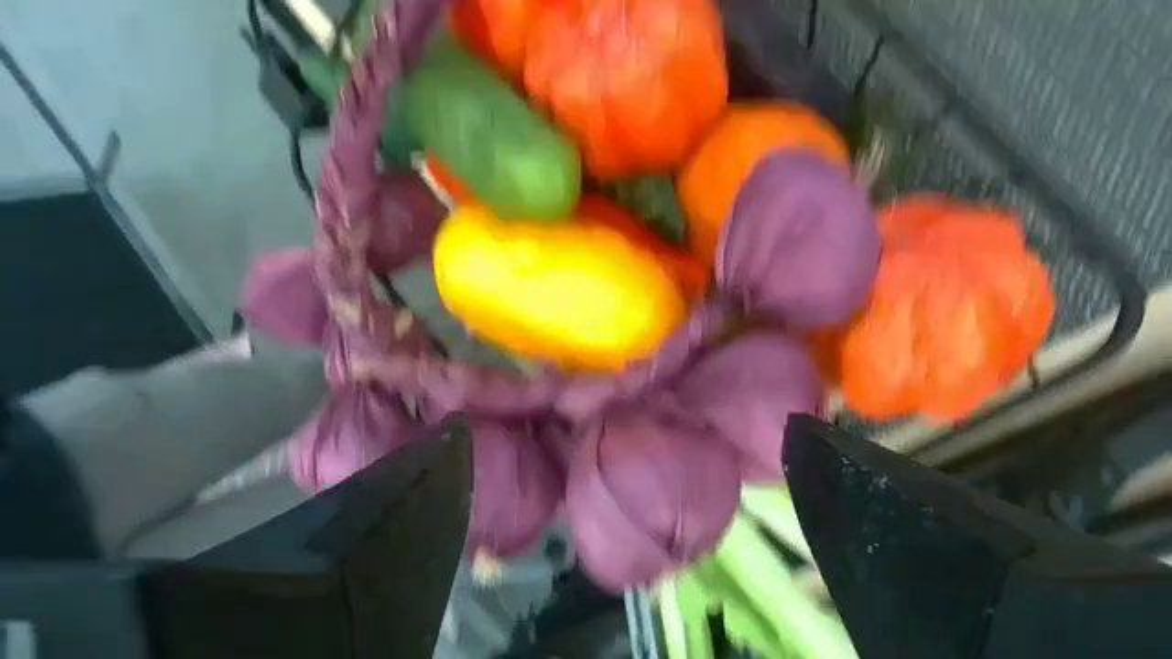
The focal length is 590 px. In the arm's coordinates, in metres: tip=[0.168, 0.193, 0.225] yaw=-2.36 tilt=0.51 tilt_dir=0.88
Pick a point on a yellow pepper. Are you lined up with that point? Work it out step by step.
Yellow pepper: pixel (552, 282)
Spot straight below the gripper: (750, 303)
Error right in the image ≈ -0.069 m
Error up in the image ≈ -0.005 m, after correcting for the viewing angle (in raw pixels, the point is above the landing spot)
Image right, in the arm's axes = (cos(yaw), sin(yaw)) = (cos(-2.36), sin(-2.36)) = (-0.710, -0.704)
Image up, in the arm's axes = (-sin(yaw), cos(yaw)) = (0.704, -0.710)
Move = error right * image right + error up * image up = -0.069 * (-0.710, -0.704) + (-0.005) * (0.704, -0.710) = (0.045, 0.052) m
Goal = tip + move = (0.168, 0.193) + (0.045, 0.052) = (0.213, 0.245) m
Distance to move = sqrt(0.045^2 + 0.052^2) = 0.069 m
Lined up (within 0.02 m)? 0.069 >= 0.02, so no
